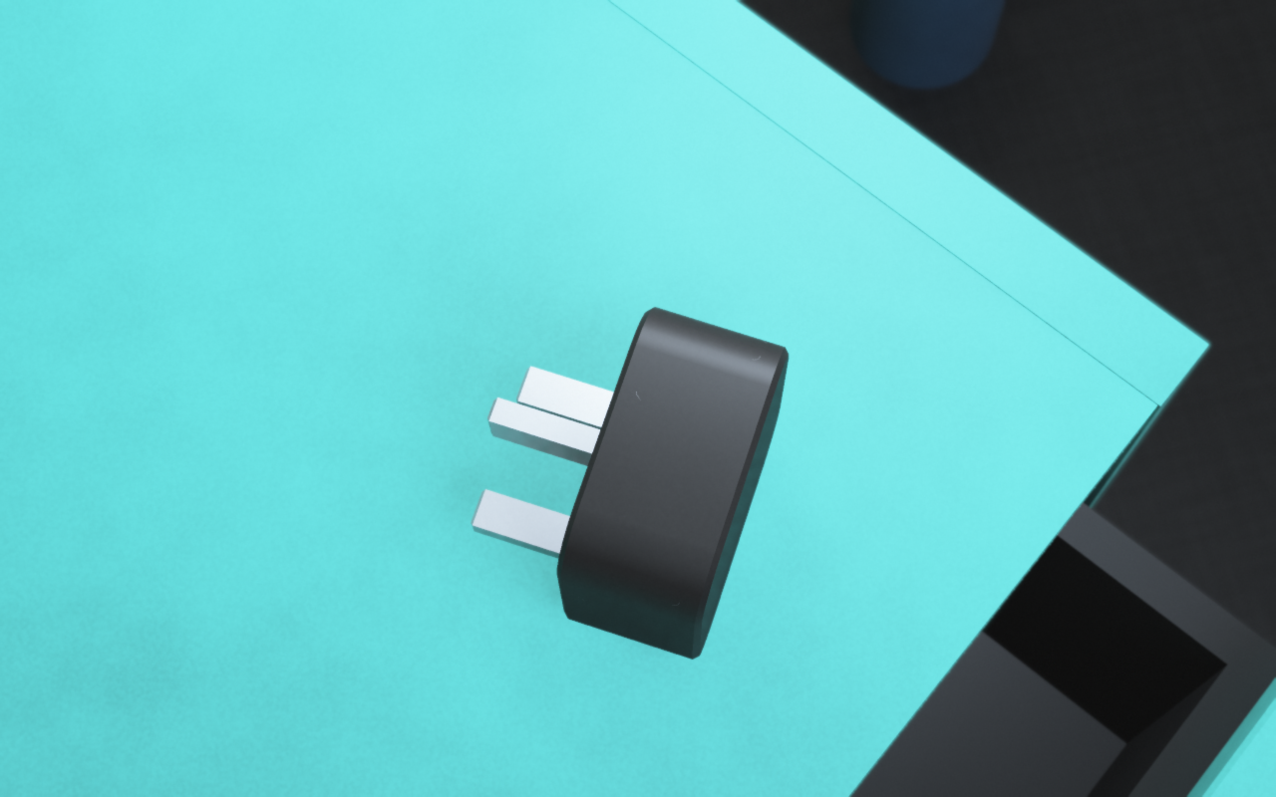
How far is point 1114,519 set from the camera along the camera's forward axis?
41.53 inches

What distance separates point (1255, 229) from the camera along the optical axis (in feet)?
3.610

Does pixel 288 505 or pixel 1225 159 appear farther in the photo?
pixel 1225 159

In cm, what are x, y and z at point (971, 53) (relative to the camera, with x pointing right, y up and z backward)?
(16.7, 17.3, -110.1)

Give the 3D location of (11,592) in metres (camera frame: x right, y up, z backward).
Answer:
(-0.104, -0.032, -0.365)

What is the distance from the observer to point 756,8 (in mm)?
1141

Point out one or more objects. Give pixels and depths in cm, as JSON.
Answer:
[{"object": "charger", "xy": [647, 476], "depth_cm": 32.3}]

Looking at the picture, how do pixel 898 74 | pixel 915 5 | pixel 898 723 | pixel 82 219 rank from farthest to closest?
pixel 898 74, pixel 915 5, pixel 82 219, pixel 898 723

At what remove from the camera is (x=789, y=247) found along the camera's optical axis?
1.254 feet

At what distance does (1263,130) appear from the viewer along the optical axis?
3.665ft

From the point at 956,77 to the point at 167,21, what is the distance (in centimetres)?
77.1

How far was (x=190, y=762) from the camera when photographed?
1.167 feet

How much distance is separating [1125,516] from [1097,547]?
66.9cm

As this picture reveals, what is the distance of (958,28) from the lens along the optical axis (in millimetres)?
1066

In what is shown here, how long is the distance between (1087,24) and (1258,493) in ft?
0.852

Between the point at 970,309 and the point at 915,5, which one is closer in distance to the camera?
the point at 970,309

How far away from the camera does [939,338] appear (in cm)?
37.7

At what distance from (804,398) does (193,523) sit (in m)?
0.105
